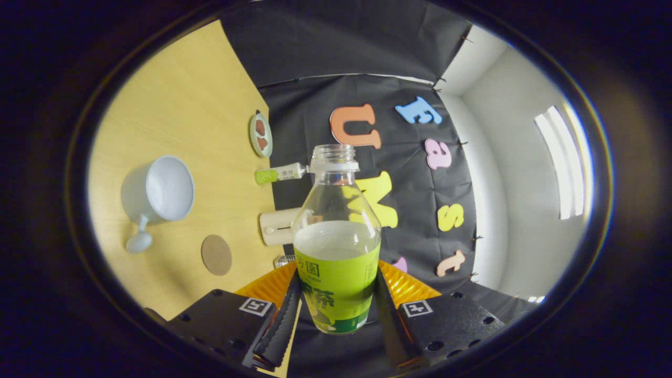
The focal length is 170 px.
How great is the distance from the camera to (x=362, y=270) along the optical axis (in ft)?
0.307

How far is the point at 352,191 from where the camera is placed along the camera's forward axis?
4.10 inches

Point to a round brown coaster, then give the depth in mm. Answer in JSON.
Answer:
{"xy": [216, 254], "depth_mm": 289}

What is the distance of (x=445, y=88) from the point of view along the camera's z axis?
3.451ft

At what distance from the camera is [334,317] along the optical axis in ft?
0.317

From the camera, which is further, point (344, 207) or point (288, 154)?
point (288, 154)

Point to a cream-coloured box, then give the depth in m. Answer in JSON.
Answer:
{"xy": [278, 227], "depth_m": 0.552}

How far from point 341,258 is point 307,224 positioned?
1.21 inches

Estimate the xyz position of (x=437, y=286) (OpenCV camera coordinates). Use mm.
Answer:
(647, 730, 818)

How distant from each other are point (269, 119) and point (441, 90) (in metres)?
1.524

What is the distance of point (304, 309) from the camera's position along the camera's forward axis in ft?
2.280

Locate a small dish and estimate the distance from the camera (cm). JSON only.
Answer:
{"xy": [261, 135], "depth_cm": 66.3}

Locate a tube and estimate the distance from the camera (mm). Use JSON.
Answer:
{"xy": [281, 173], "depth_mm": 601}

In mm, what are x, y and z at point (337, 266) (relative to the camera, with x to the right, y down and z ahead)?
(-2, 49, 88)

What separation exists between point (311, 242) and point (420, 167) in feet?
3.301

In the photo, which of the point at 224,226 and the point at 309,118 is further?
the point at 309,118

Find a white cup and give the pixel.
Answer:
(157,191)

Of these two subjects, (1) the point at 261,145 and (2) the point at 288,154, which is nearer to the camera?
(1) the point at 261,145

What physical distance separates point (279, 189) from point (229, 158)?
381 mm

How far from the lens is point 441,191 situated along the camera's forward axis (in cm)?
94.4

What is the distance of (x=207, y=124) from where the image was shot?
1.012 feet

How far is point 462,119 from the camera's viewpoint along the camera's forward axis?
1.156m

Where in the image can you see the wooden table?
(184, 105)
